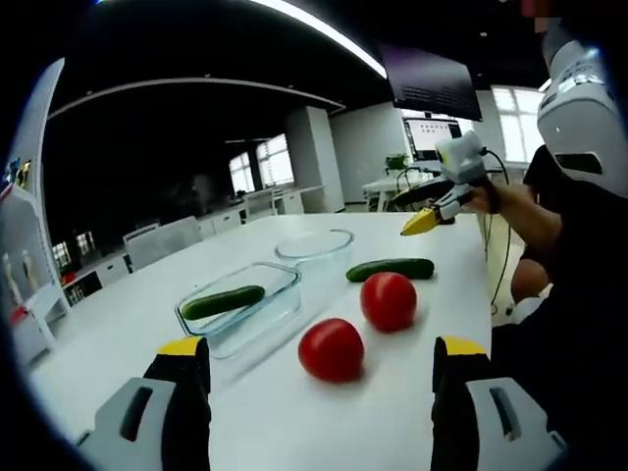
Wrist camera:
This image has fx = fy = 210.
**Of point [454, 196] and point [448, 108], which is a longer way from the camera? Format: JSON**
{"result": "point [448, 108]"}

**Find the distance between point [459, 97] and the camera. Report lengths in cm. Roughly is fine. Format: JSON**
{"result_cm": 65}

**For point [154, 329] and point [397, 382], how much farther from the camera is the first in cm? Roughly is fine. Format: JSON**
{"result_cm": 13}

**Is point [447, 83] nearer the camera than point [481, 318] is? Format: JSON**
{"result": false}

